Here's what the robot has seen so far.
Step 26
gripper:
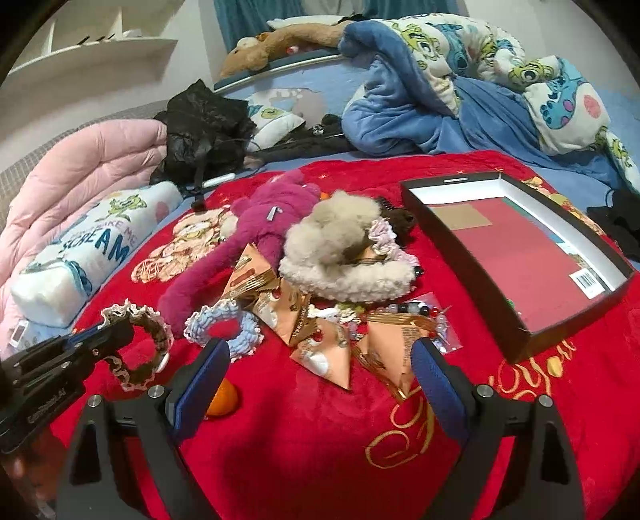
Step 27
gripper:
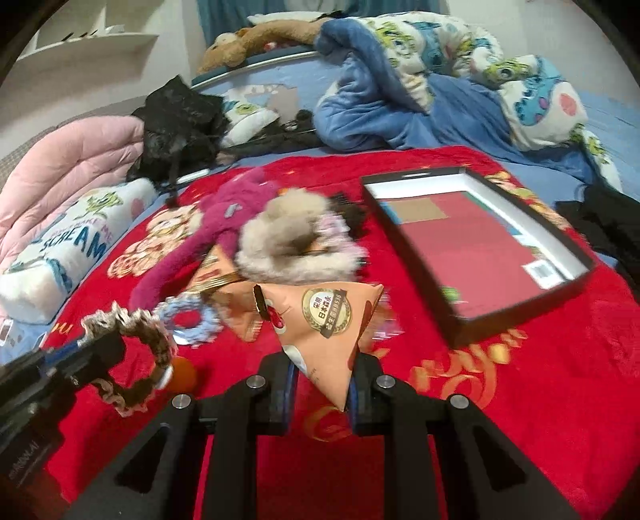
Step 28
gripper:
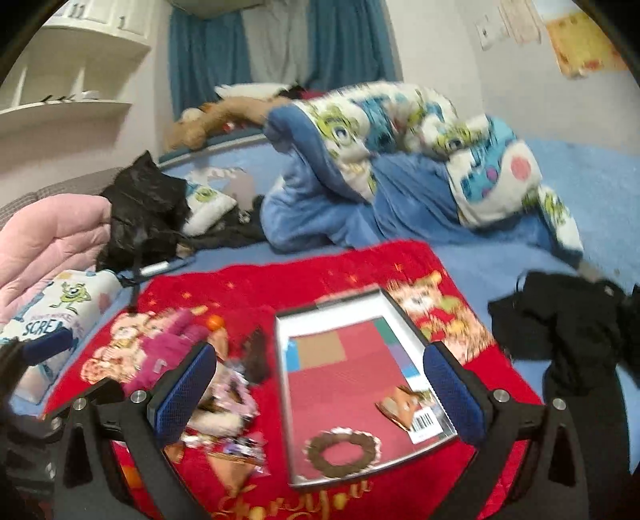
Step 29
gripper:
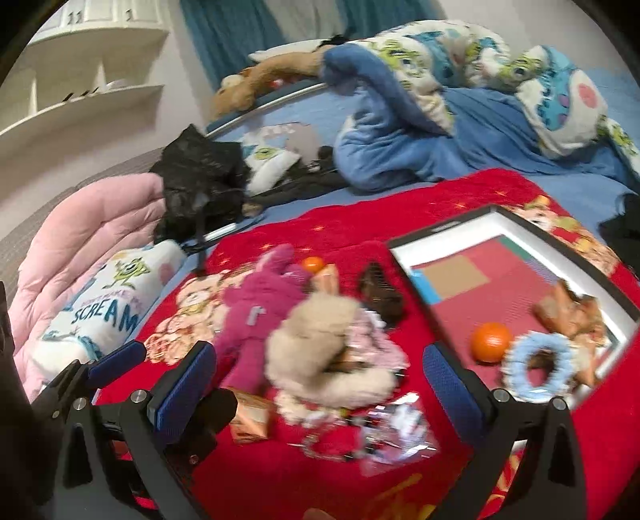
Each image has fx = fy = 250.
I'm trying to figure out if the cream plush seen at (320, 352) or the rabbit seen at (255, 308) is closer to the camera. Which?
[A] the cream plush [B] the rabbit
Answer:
[A]
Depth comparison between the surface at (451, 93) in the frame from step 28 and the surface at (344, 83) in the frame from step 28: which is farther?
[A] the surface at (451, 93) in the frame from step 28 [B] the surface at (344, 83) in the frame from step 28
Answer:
[B]
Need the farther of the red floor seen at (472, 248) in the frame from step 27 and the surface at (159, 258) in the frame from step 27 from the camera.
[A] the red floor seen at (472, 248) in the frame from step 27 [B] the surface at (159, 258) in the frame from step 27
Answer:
[B]
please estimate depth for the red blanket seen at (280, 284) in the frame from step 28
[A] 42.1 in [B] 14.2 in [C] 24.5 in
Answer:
[C]
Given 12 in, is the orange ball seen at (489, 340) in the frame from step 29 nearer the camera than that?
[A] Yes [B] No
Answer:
[A]
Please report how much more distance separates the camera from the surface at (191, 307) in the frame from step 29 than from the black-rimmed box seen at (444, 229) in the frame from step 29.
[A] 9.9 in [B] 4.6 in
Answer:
[B]
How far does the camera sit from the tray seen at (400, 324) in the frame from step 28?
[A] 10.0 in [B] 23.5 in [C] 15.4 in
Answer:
[C]
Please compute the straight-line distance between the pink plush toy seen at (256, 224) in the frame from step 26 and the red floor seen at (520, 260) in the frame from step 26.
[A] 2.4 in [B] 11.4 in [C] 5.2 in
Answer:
[B]
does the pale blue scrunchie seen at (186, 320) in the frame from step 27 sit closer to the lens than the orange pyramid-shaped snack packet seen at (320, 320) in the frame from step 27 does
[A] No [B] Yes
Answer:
[A]
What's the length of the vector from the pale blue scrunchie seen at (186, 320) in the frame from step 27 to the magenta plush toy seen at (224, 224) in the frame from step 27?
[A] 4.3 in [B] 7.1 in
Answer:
[A]
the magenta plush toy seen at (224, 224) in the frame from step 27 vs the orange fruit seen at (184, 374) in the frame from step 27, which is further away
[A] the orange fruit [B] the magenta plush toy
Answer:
[B]
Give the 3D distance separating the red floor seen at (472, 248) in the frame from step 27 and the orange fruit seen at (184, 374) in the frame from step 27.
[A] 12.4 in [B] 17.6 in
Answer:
[A]
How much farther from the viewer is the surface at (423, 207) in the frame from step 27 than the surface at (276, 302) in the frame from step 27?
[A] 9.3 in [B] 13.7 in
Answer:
[A]
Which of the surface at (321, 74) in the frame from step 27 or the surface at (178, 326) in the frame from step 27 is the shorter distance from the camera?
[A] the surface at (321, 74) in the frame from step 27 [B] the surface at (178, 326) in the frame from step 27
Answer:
[B]
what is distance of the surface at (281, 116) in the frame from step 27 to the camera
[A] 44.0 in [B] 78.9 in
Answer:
[A]
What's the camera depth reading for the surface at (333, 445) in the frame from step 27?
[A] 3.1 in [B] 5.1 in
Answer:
[B]
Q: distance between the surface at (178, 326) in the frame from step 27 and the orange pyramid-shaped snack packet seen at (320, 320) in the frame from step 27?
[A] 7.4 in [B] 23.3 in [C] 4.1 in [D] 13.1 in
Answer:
[A]
